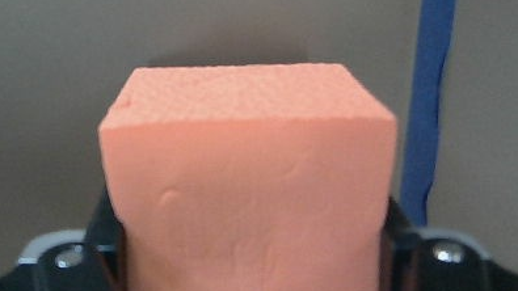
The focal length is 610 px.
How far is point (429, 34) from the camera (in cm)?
17.6
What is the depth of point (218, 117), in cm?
12.1
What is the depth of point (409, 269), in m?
0.113
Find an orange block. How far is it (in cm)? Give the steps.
Location: (248, 173)
Edge pixels: (118, 217), (383, 217)
Apparent size = 383 − 118 = 265 px
Physical size ≈ 5.3 cm
Distance = focal length × physical size / apparent size = 610 × 5.3 / 265 = 12.2 cm
